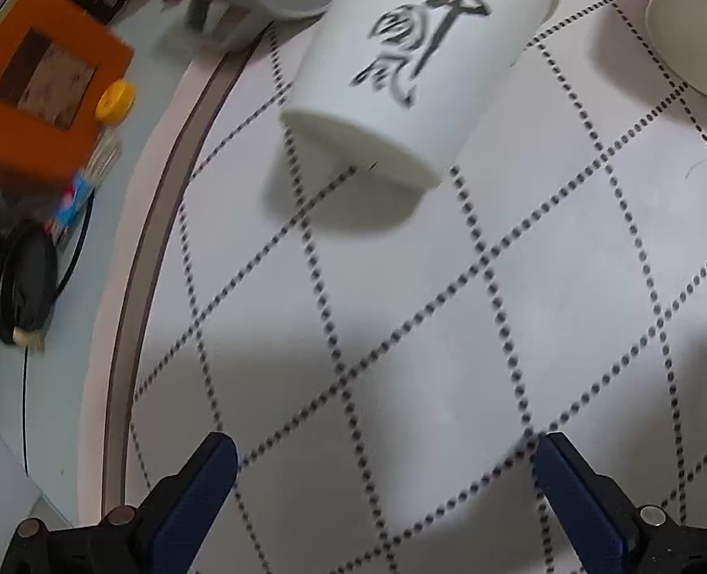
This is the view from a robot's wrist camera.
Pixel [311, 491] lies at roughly 13 cm from the camera.
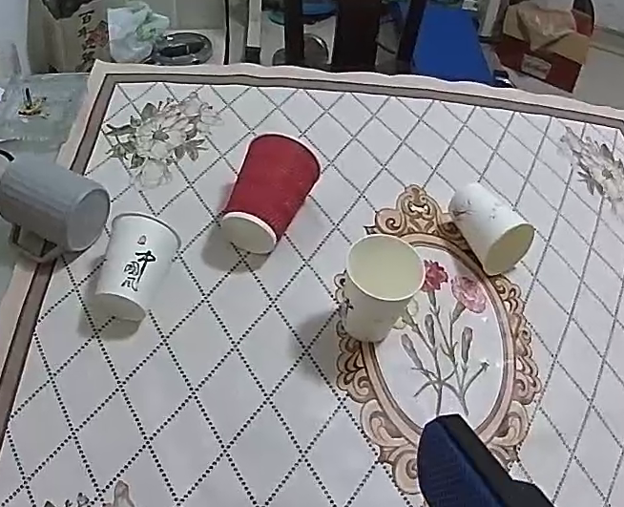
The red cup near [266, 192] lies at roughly 60 cm from the camera.
